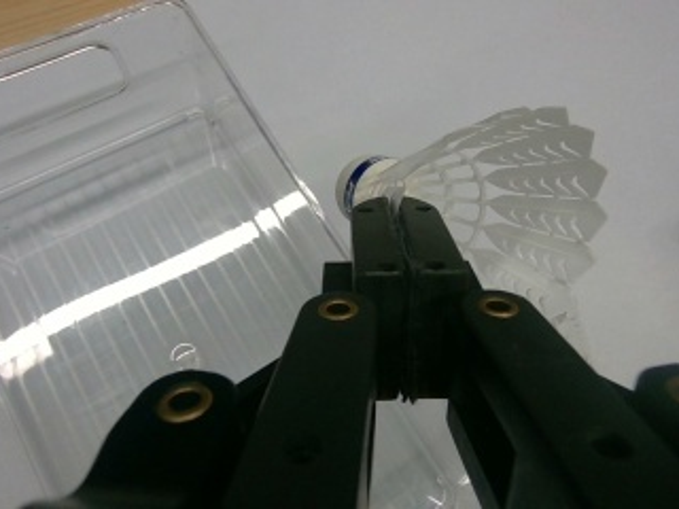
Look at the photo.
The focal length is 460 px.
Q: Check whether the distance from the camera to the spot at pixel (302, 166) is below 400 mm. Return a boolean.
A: true
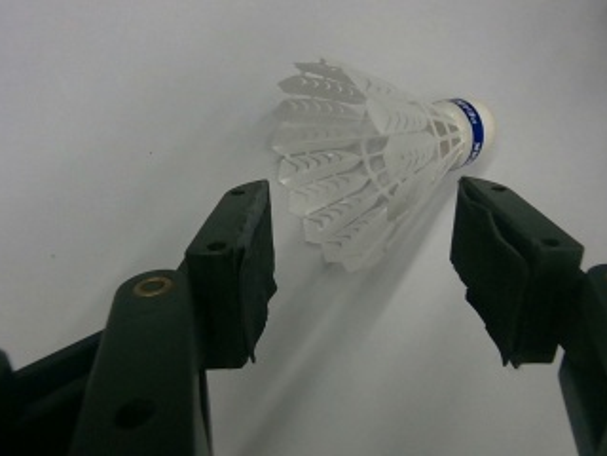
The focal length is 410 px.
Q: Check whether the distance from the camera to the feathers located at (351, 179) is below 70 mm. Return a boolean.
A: false
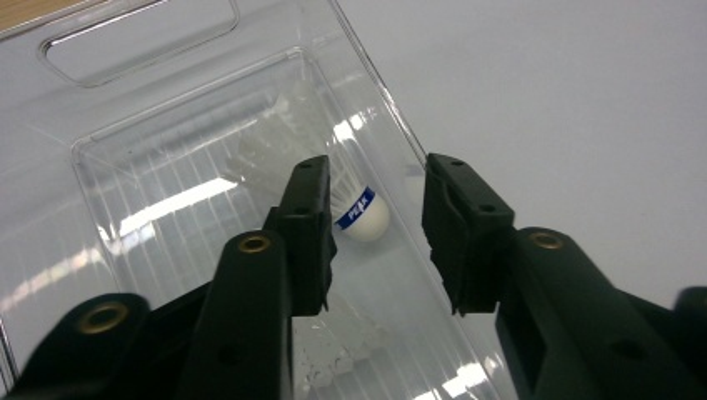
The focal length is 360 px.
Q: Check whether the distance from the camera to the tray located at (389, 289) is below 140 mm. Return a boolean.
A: false
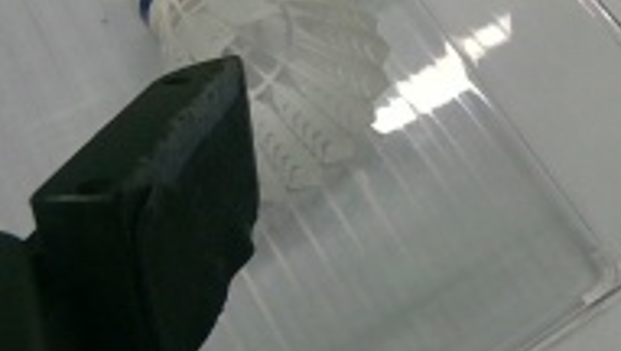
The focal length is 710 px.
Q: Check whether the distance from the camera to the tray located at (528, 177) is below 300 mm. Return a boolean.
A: true
